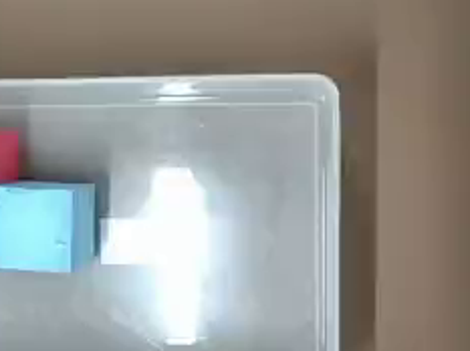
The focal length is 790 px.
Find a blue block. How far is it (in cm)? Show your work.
Position in the image: (39, 222)
Opposite edges: (42, 184), (42, 271)
Span in the image = 271 - 184 = 87 px
Physical span: about 6.2 cm
Distance from the camera = focal length * physical span / span in the image = 790 * 6.2 / 87 = 56.3 cm
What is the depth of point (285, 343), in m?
0.622
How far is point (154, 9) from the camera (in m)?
0.591
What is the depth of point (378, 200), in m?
0.601
